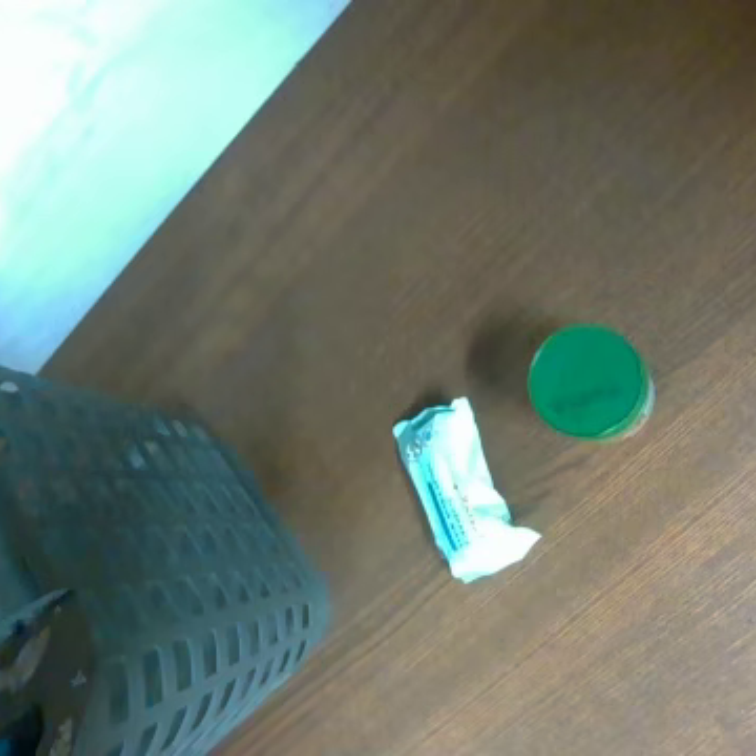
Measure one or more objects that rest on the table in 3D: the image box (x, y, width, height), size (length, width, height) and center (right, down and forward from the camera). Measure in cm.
1. white blue packet: [393, 399, 147, 185]; [12.1, 6.4, 4.4]; [6.0, 7.4, 47.0] cm

